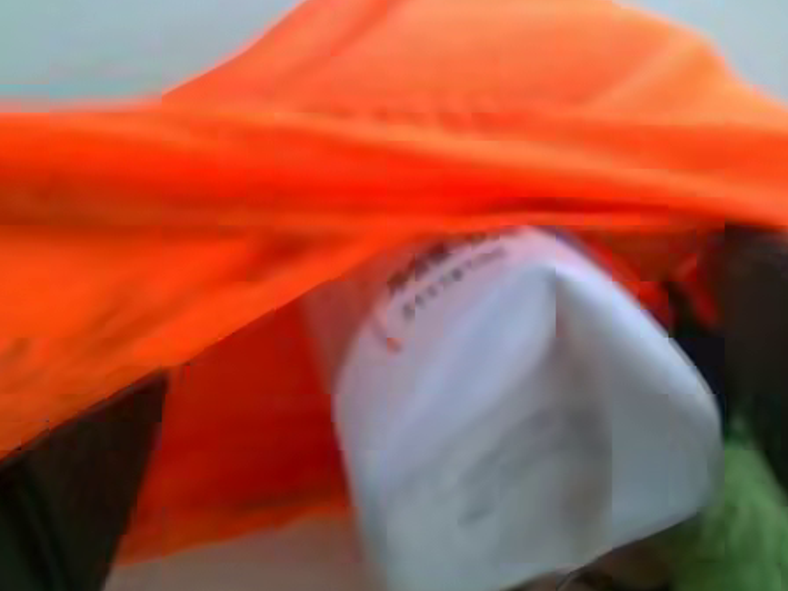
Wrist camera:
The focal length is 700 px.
To get the tube more centred, should the arm rotate the camera a bit right?
yes
Working right-to-left across the frame, which of the tube and the green fuzzy ball gets handled last, the green fuzzy ball or the tube?
the tube
Should a rope on the green fuzzy ball be pulled rightwards to centre it in the frame?
no
